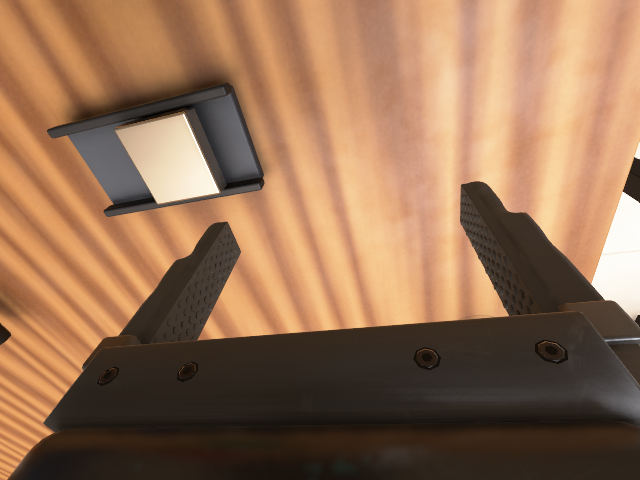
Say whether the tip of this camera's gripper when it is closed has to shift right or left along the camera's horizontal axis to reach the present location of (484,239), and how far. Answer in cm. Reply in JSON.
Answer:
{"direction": "right", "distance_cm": 4.9}

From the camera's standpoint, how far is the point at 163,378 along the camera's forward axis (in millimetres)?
69

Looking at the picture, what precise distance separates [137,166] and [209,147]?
0.176ft

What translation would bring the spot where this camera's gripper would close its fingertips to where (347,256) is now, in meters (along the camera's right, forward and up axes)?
(0.017, 0.147, -0.025)

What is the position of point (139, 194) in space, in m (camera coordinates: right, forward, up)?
(-0.154, 0.269, 0.039)

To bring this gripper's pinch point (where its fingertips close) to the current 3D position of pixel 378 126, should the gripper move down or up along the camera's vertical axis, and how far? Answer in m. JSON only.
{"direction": "up", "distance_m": 0.073}

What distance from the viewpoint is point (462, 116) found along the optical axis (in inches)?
8.67

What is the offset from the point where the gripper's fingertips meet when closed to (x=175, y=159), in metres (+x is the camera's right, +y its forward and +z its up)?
(-0.111, 0.068, 0.047)

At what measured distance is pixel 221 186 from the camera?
23.7cm

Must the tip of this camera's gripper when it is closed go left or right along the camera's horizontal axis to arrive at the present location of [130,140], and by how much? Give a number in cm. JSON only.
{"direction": "left", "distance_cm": 13.9}

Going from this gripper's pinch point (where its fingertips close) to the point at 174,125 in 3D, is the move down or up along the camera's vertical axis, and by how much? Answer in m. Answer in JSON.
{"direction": "up", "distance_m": 0.066}

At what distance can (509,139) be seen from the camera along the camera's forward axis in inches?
8.91

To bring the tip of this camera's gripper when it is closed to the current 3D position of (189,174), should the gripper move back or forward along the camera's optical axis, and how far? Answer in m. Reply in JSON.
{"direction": "forward", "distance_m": 0.073}

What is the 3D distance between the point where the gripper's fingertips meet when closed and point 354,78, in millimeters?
116

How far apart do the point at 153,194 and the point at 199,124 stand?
0.217 feet

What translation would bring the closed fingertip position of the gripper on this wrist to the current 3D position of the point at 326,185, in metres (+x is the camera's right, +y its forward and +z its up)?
(-0.004, 0.106, 0.036)

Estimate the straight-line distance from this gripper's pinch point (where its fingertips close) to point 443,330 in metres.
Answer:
0.096

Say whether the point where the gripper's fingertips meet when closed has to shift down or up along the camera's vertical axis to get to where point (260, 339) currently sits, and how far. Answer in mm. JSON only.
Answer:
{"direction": "down", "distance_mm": 32}

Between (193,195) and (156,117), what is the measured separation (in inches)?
2.24

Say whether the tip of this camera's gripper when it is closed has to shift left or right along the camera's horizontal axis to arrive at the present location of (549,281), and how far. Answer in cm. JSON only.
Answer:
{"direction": "right", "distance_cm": 5.0}
